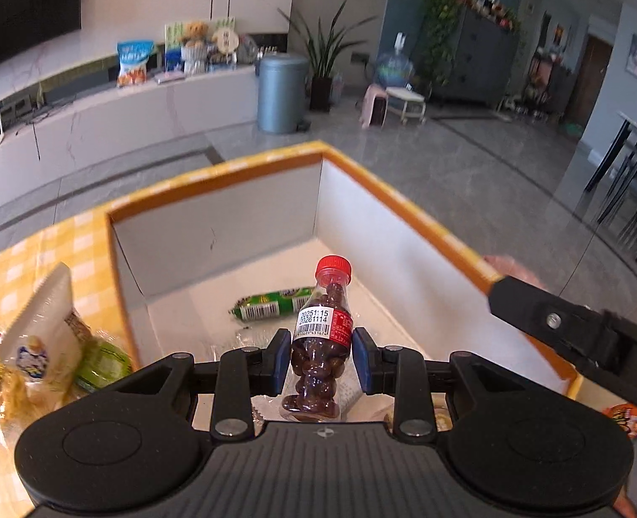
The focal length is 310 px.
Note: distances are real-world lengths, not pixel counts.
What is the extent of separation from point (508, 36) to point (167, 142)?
2.989 meters

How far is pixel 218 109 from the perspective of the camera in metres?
1.411

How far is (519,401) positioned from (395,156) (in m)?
1.522

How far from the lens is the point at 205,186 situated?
0.239 m

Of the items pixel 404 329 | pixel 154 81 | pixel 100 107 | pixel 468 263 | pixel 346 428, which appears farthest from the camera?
pixel 154 81

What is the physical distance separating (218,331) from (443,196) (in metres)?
1.211

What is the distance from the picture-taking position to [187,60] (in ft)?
4.108

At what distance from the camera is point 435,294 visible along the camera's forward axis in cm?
24.4

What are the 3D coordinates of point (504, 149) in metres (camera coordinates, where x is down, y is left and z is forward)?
(-0.765, -1.292, 1.829)

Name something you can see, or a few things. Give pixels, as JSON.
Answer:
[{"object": "small clear bottle", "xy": [323, 337]}]

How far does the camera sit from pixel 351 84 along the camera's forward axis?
2.030m

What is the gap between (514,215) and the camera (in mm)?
1241

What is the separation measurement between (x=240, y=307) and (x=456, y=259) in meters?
0.179

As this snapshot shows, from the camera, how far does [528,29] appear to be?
2327 millimetres

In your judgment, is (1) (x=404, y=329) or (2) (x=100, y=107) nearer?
(1) (x=404, y=329)

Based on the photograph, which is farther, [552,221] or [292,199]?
[552,221]

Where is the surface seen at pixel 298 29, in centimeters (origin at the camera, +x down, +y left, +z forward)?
(-136.8, 13.0, 151.5)

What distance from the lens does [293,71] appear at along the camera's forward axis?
1.278m
